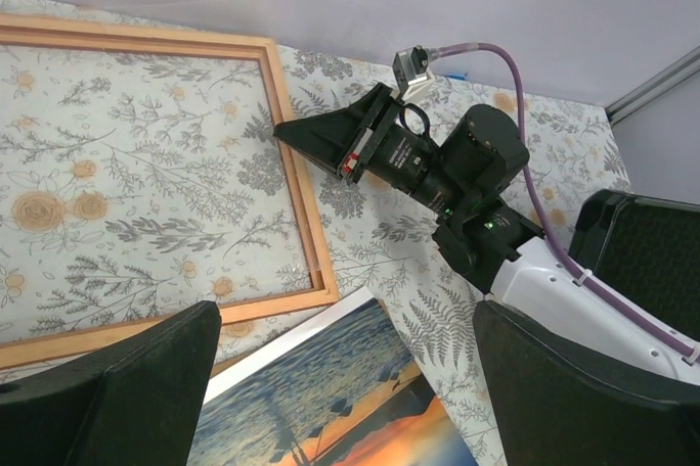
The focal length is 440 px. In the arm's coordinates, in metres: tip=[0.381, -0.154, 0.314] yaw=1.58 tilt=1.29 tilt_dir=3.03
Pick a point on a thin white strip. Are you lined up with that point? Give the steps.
Thin white strip: pixel (221, 382)
Where the gripper would land if lowered vertically: (222, 383)
Gap right in the image ≈ -0.001 m
Gap up in the image ≈ 0.001 m
Image right, in the arm's axes = (cos(yaw), sin(yaw)) = (cos(1.58), sin(1.58)) = (-0.009, 1.000)
Image up, in the arm's axes = (-sin(yaw), cos(yaw)) = (-1.000, -0.009)
Move = gap right · image right + gap up · image up = -0.001 · (-0.009, 1.000) + 0.001 · (-1.000, -0.009) = (-0.001, -0.001) m
Goal = tip + move = (0.381, -0.154) + (-0.001, -0.001) = (0.380, -0.155) m
Length of the move = √((-0.001)² + (-0.001)²) = 0.001 m
Lined up (within 0.02 m)? 0.001 < 0.02, so yes
